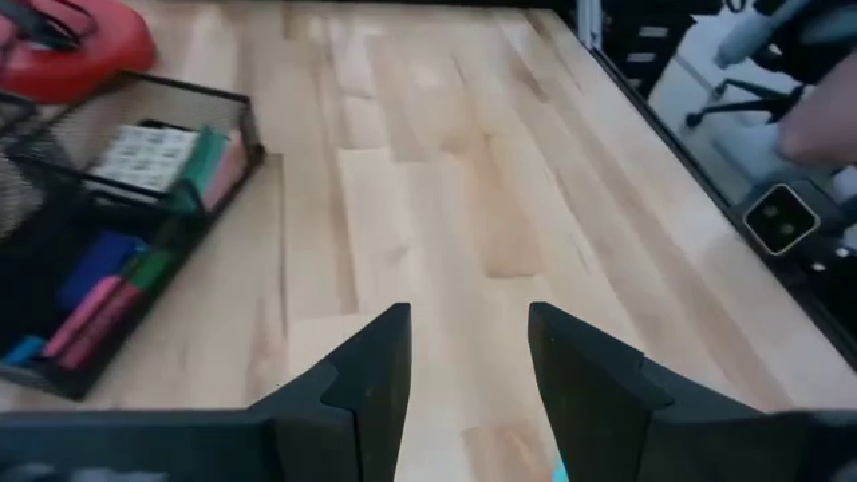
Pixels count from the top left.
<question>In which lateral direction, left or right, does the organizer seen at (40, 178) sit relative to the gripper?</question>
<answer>I'd say left.</answer>
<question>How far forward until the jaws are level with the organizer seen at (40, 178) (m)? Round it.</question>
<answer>That'd be 0.15 m.</answer>
